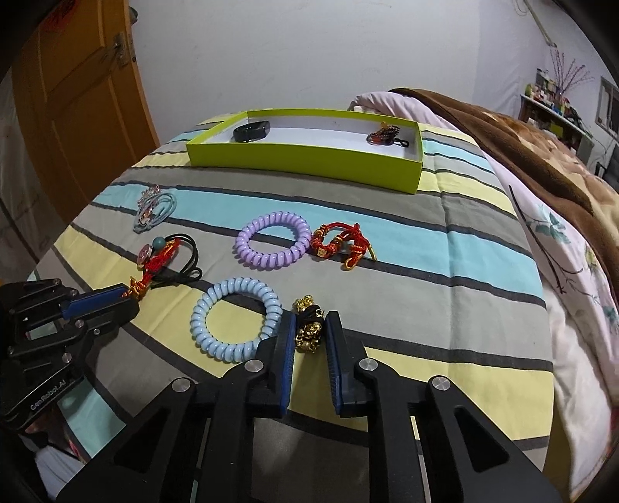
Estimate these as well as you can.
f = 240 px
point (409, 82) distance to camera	105 cm.
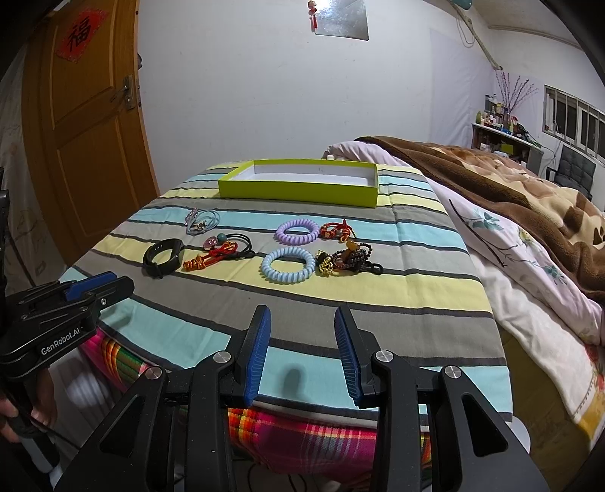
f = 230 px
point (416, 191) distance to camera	39 cm.
